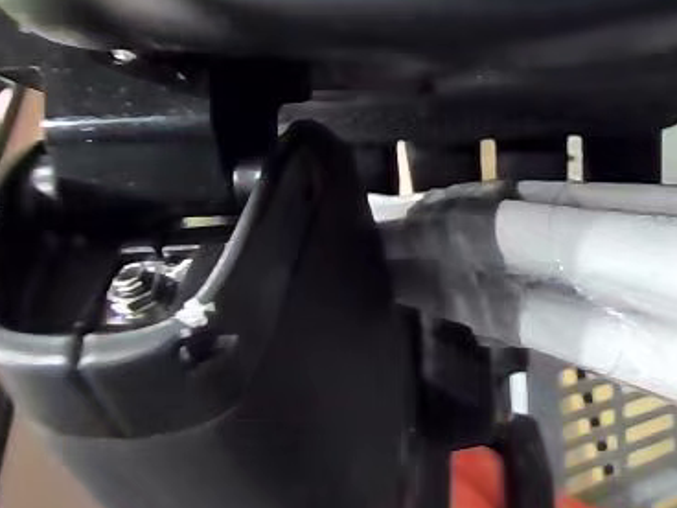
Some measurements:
Estimate the camera's range to the point at (411, 107).
7.9 cm
As seen in the photo, which lies farther from the camera: the point at (552, 159) or the point at (482, 15)?
the point at (552, 159)
What's the camera's distance to the point at (41, 238)?
6.9 cm
